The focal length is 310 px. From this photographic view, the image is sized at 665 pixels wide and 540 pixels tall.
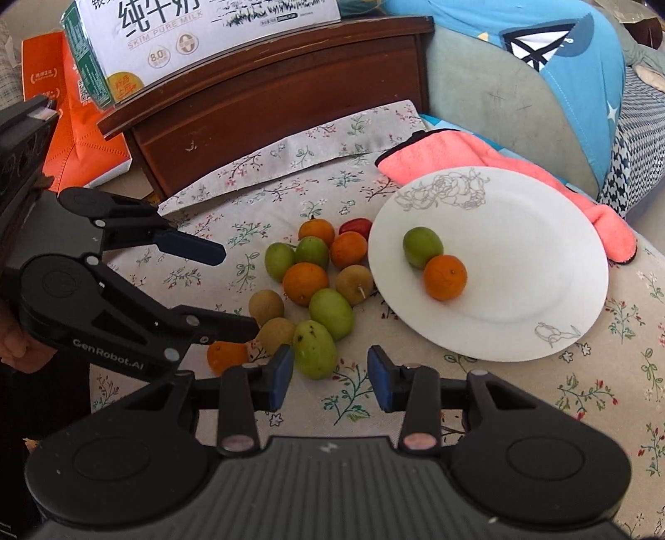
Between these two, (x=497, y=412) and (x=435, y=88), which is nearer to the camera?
(x=497, y=412)

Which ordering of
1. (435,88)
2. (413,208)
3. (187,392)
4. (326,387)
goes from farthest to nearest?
(435,88), (413,208), (326,387), (187,392)

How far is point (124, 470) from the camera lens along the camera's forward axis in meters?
0.04

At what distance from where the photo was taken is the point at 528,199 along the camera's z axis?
0.787 feet

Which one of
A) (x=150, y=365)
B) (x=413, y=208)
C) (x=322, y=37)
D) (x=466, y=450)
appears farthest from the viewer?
(x=322, y=37)

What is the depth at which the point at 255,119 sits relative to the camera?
14.20 inches

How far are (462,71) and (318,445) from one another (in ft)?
1.62

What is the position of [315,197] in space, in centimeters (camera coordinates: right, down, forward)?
(-1.3, -9.0, 33.3)

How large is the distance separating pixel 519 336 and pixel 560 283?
0.07 meters

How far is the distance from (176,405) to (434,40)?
21.23 inches

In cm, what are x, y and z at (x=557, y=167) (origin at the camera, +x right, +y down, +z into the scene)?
(29.0, -14.1, 29.3)

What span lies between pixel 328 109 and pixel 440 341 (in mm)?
356

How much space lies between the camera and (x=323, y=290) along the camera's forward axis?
213mm

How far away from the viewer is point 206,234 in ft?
1.12

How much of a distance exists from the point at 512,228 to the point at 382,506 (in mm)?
258

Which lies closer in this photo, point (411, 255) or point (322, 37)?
point (411, 255)

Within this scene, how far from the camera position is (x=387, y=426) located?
16.5 cm

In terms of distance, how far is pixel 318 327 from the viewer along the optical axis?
0.19 m

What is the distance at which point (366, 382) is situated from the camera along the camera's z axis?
0.19m

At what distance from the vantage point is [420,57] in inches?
15.35

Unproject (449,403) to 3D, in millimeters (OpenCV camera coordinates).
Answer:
(38, 39, 86)

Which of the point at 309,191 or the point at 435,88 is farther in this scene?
the point at 435,88

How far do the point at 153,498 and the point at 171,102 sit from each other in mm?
384
